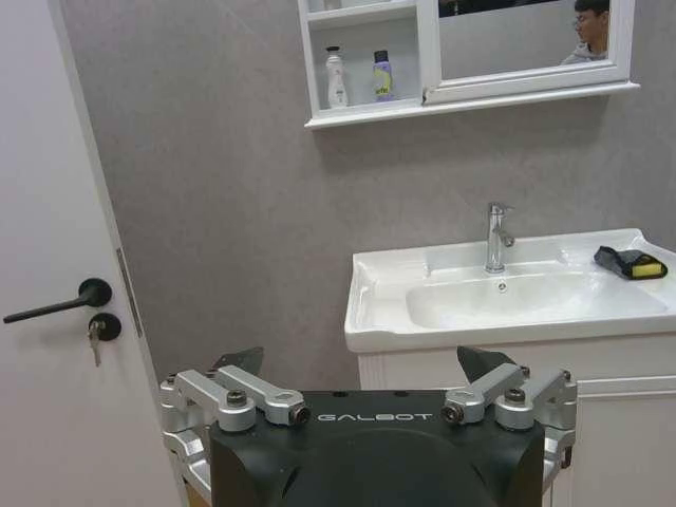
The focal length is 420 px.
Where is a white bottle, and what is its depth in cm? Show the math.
Location: (336, 79)
Edge pixels: (335, 46), (338, 106)
Apparent span = sqrt((338 - 335)**2 + (106 - 46)**2) = 60 px
Real span ~ 14.5 cm
Distance = focal length * real span / apparent span = 420 * 14.5 / 60 = 101.5 cm
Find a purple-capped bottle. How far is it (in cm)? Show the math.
Location: (382, 77)
Edge pixels: (382, 50), (382, 100)
Apparent span = 100 - 50 = 50 px
Real span ~ 12.0 cm
Distance = focal length * real span / apparent span = 420 * 12.0 / 50 = 100.8 cm
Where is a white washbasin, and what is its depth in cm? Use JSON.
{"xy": [423, 329], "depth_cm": 75.2}
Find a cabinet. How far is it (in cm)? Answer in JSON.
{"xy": [359, 111], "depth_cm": 103.0}
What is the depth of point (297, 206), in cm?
121.0
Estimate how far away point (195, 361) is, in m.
1.380
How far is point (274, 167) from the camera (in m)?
1.184
